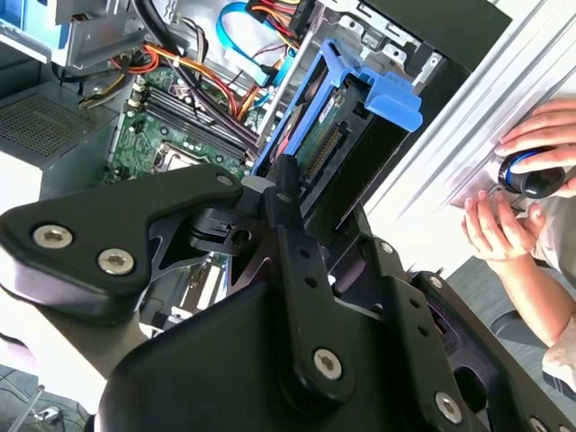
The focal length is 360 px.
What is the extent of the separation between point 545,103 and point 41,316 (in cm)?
48.7

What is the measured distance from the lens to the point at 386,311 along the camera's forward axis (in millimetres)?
94

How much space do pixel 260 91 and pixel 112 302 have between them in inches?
12.41

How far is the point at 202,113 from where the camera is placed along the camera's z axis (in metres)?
0.41

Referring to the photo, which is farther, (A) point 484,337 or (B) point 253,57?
(B) point 253,57

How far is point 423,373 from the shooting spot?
7.3 centimetres

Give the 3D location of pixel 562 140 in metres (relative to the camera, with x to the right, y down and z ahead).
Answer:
(0.289, -0.077, 0.370)

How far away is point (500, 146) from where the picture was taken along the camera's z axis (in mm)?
422

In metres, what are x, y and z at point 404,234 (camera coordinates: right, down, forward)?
(0.170, 0.030, 0.517)

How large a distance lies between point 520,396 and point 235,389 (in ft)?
0.23

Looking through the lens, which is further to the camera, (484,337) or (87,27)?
(87,27)

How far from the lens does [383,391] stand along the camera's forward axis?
73mm

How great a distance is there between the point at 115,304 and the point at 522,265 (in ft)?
1.89

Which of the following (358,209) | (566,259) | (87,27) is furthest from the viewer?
(566,259)

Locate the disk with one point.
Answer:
[350, 135]

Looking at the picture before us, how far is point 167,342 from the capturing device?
0.06 m

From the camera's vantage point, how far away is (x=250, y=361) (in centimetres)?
6.6

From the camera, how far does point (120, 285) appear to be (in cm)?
6.5
